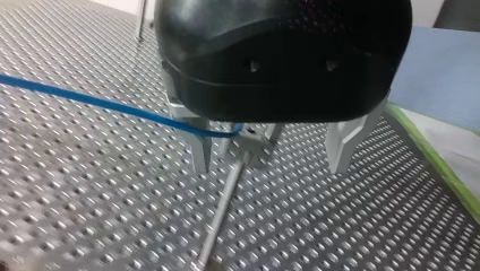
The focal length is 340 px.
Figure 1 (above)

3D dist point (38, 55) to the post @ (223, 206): 15 in.
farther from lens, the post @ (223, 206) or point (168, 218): Point (168, 218).
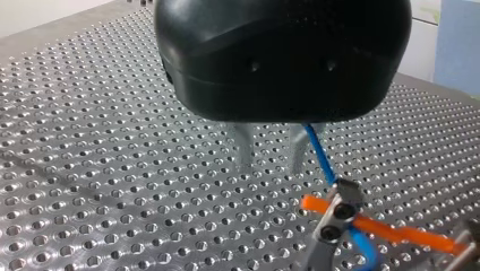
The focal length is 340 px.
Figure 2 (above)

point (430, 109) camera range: 22 in.
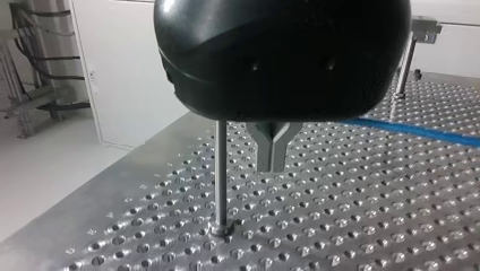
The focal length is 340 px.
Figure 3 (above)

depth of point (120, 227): 10 in.
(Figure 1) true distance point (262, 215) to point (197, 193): 3 in.
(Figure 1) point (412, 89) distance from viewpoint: 45 in.
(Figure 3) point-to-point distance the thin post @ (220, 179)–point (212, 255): 2 in.
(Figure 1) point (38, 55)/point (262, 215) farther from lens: Point (38, 55).
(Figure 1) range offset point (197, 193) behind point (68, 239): 3 in.
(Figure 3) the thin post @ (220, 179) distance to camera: 9 in.
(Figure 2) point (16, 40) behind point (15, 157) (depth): 7 in.
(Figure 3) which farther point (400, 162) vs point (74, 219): Point (400, 162).
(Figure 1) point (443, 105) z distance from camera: 41 in.
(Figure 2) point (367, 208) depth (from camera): 13 in.
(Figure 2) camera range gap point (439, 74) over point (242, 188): 24 in.
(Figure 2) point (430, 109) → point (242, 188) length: 15 in.
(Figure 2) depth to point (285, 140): 16 in.
